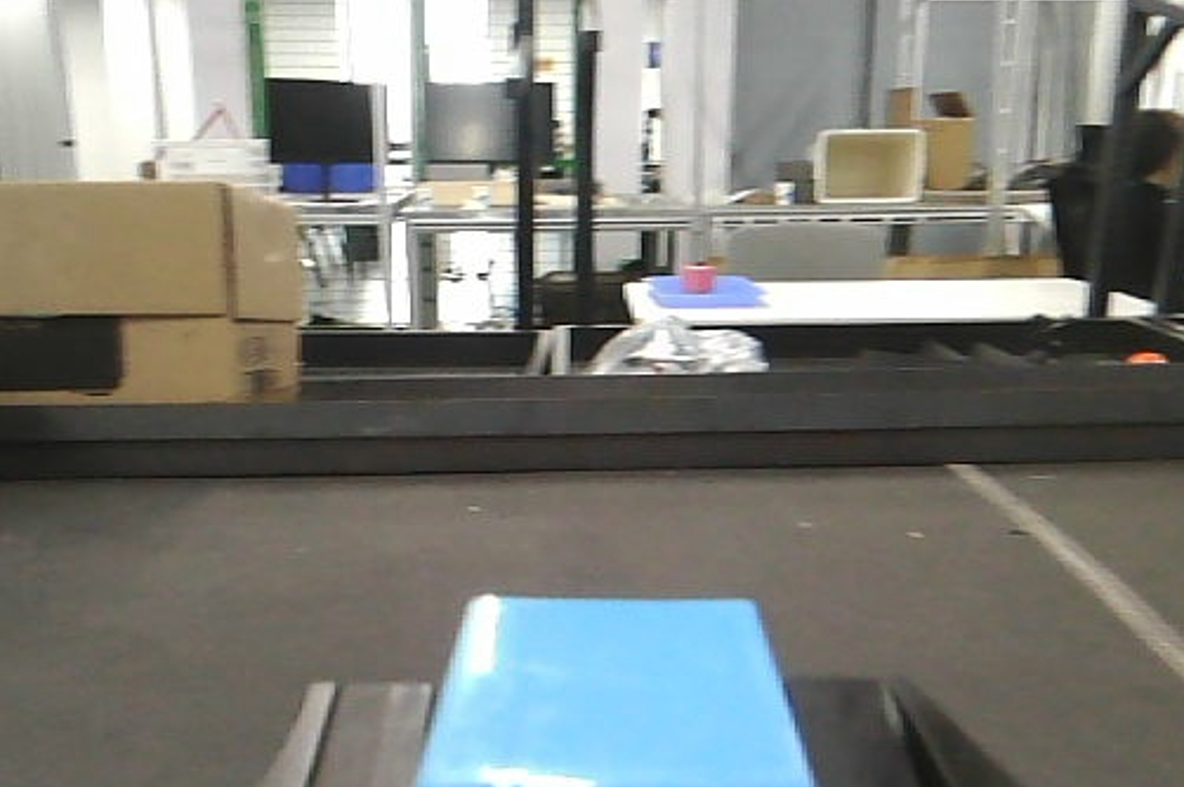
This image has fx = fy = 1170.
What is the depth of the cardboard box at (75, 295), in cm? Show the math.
Real size ≈ 20.7 cm
Endpoints: (75, 184), (75, 401)
Size in pixels = 401 - 184 = 217 px
Distance = focal length × real size / size in pixels = 1170 × 20.7 / 217 = 111.6 cm
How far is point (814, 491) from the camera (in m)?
1.09
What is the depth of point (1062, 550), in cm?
94.8
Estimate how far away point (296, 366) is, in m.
1.33
